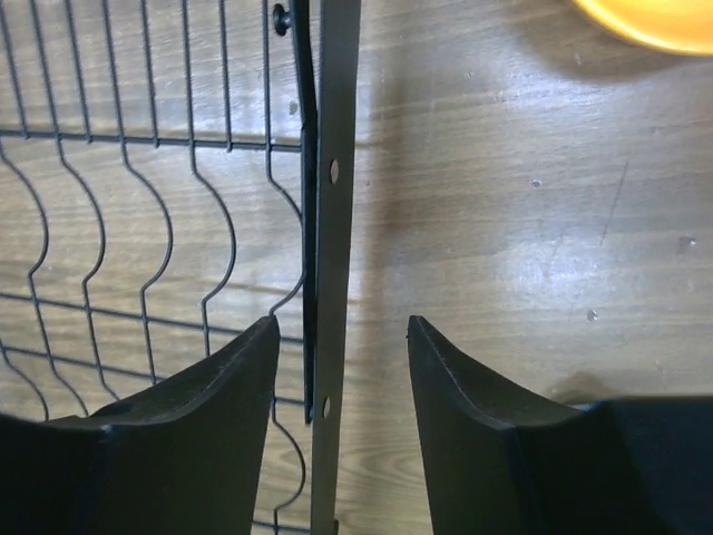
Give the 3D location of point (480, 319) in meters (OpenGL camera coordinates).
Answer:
(0.059, -0.024, -0.214)

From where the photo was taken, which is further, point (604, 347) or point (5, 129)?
point (5, 129)

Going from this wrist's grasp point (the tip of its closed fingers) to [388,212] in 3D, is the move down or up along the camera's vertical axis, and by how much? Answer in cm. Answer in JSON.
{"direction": "up", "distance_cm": 4.7}

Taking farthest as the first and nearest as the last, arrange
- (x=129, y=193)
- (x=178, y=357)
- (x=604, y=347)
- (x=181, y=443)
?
(x=178, y=357) > (x=129, y=193) > (x=604, y=347) > (x=181, y=443)

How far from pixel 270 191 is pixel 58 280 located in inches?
6.01

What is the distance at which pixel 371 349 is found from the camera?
0.233 meters

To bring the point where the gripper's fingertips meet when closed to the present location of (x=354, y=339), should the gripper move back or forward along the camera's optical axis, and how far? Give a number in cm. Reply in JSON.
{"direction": "forward", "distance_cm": 8.3}

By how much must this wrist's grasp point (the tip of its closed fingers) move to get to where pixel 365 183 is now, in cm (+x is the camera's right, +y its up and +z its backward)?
(0.9, 6.0, -5.4)

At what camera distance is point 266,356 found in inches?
4.88

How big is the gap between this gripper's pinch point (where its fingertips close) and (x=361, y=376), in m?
0.098

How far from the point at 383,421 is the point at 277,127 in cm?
16.6

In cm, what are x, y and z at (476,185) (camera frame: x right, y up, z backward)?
(5.2, 3.7, -19.3)

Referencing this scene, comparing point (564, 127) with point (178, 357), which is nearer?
point (564, 127)

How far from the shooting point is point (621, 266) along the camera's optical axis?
0.192m

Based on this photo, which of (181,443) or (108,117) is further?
(108,117)

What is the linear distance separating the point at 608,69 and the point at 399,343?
0.497ft

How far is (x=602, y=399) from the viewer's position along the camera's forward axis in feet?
0.705

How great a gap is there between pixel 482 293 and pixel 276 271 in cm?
10.4

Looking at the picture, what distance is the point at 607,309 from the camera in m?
0.200

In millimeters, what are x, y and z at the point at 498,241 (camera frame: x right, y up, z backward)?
(64, 13, -200)

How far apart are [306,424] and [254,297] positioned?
0.078 meters

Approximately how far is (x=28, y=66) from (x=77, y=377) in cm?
18.8

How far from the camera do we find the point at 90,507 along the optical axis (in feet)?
0.165

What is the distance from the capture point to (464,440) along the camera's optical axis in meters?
0.068

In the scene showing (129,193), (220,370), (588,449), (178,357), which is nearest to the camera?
(588,449)

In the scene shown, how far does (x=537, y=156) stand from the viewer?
184 millimetres

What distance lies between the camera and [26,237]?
0.255 m
